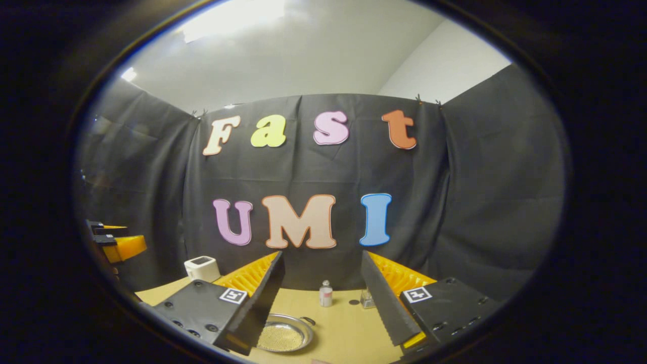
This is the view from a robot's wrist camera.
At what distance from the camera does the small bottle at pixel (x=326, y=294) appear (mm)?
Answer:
589 mm
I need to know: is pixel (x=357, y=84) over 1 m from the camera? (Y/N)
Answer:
Y
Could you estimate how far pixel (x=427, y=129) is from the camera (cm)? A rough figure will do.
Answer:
77 cm
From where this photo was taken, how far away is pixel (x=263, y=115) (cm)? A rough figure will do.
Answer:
89 cm
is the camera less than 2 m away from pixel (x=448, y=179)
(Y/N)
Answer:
Y
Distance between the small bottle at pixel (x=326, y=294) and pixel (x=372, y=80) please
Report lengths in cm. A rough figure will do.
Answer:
265 cm
